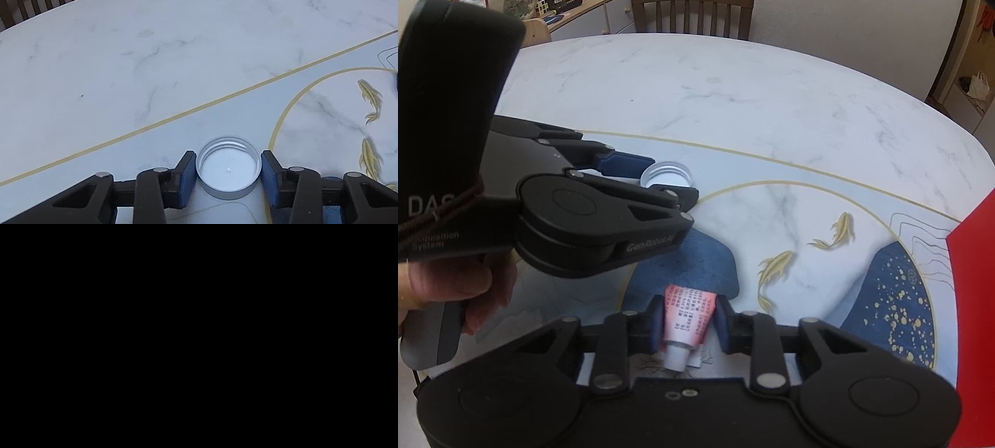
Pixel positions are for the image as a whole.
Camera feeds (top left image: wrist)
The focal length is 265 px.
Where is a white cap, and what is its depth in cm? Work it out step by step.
Location: (228, 166)
Edge pixels: (228, 135), (228, 200)
Size in pixels = 200 - 135 = 65 px
True size ~ 4.0 cm
Distance = focal length * true size / size in pixels = 265 * 4.0 / 65 = 16.3 cm
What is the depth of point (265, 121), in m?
0.199
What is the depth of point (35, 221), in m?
0.054
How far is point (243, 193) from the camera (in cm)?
15.1
